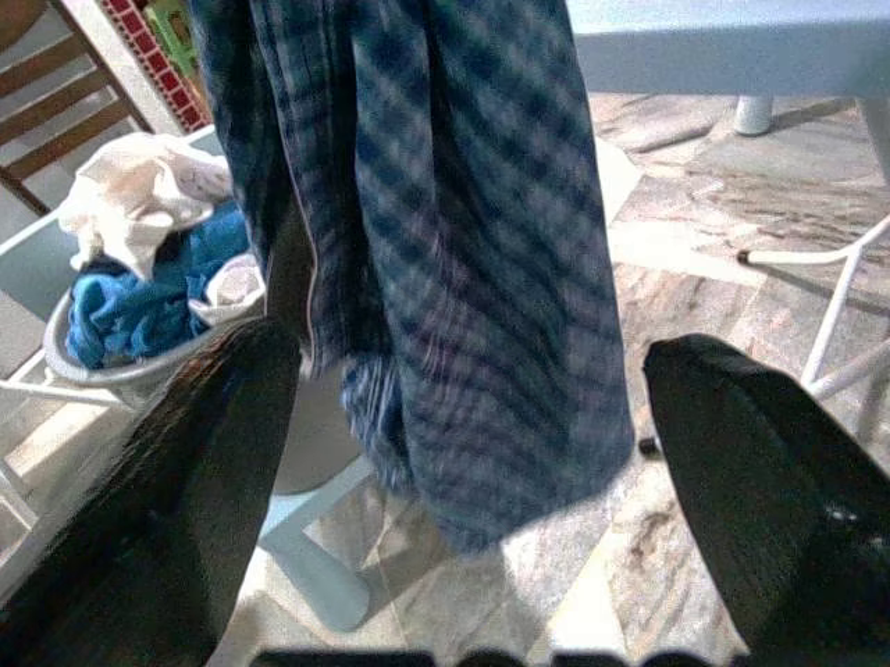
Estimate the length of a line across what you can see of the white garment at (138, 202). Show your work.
Real size ≈ 10.6 cm
Edges: (91, 156), (169, 232)
Size in the image = √((169 - 91)² + (232 - 156)²) = 109 px
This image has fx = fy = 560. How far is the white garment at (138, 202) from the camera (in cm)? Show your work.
Depth = focal length · real size / size in the image = 560 · 10.6 / 109 = 54.5 cm
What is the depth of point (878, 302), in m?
0.941
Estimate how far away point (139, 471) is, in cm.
6.1
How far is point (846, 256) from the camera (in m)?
0.914
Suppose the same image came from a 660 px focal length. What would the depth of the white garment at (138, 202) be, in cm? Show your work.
Depth = focal length · real size / size in the image = 660 · 10.6 / 109 = 64.2 cm
